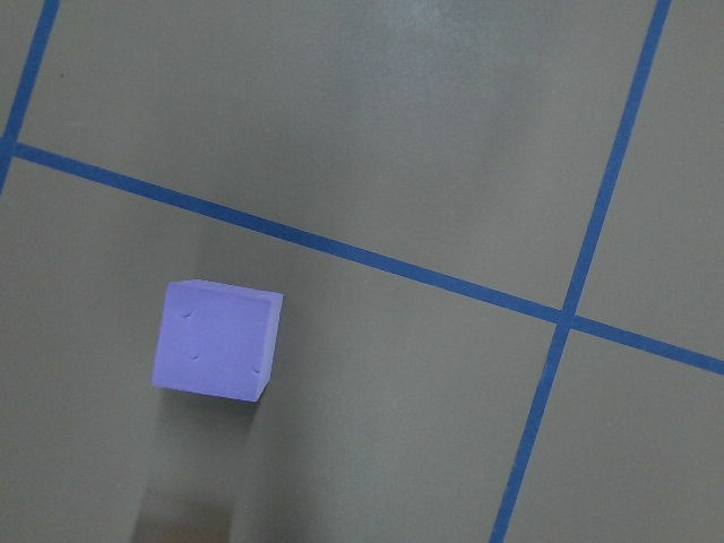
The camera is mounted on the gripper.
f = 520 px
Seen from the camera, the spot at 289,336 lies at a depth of 37 centimeters.
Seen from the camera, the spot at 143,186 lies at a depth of 36 centimeters.
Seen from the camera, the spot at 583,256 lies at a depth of 37 centimeters.
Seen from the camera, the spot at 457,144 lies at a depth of 37 centimeters.
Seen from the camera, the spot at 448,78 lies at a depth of 37 centimeters.
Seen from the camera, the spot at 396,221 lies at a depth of 37 centimeters.
